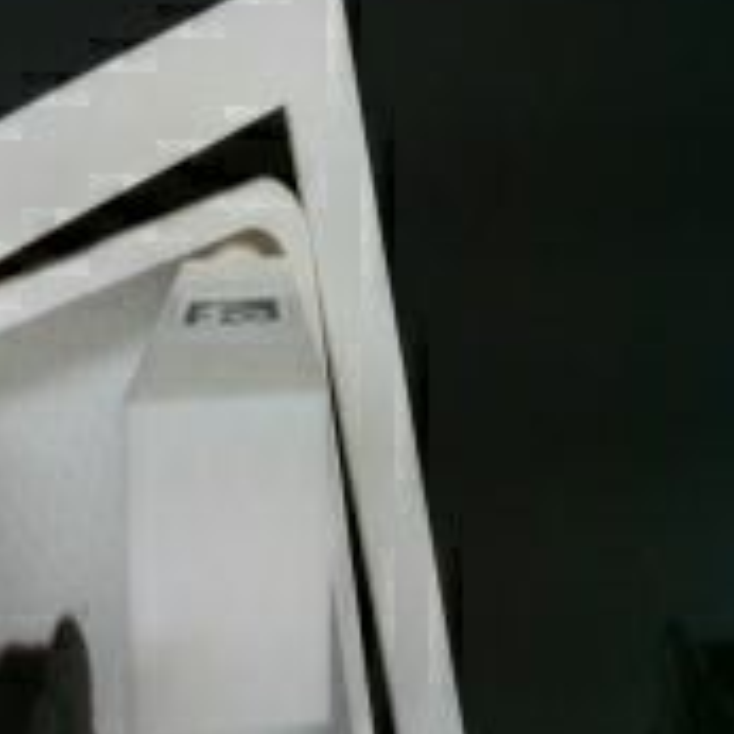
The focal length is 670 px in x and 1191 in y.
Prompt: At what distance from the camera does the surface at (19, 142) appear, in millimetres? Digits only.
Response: 182

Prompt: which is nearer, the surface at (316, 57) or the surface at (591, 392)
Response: surface at (316, 57)

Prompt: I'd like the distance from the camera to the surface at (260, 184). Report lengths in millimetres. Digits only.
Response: 198

